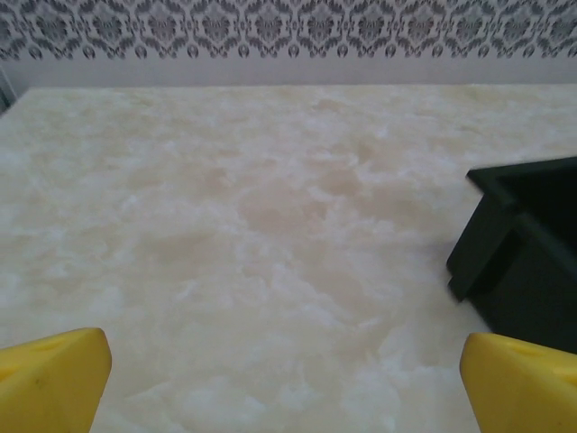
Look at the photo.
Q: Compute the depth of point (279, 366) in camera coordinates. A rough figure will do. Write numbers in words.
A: twenty centimetres
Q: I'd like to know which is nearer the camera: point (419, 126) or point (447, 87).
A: point (419, 126)
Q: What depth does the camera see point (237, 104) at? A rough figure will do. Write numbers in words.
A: forty-one centimetres
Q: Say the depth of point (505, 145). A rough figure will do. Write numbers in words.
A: thirty-six centimetres
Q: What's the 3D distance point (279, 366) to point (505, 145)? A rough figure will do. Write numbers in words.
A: thirty-three centimetres
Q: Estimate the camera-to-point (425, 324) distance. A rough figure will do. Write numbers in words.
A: twenty-two centimetres
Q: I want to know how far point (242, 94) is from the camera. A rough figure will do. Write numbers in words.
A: forty-three centimetres
